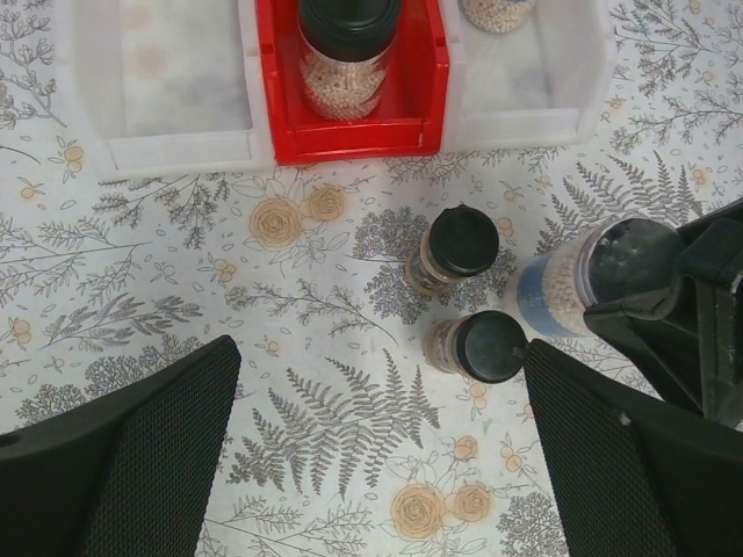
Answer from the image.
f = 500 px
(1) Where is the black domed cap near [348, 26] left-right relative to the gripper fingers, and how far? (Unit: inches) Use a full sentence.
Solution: The lateral move that lines the hand up with the black domed cap near [348, 26] is 0.9 inches to the left.
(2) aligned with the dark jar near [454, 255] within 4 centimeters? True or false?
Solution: false
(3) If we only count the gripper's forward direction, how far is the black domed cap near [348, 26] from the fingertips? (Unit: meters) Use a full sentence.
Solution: The approach depth from the fingertips to the black domed cap near [348, 26] is about 0.215 meters.
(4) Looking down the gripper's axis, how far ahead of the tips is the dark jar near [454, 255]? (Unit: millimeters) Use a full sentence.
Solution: The forward distance from the fingertips along the approach axis to the dark jar near [454, 255] is 111 millimeters.
